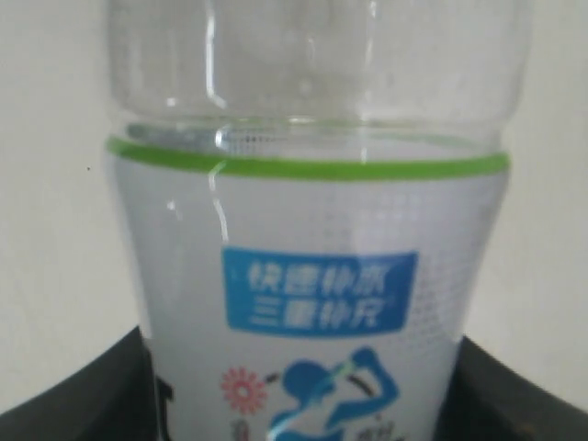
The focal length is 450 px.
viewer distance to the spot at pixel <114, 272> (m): 0.178
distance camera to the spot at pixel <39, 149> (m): 0.165
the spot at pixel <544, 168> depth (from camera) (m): 0.175
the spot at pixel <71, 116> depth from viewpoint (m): 0.163
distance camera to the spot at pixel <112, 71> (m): 0.162
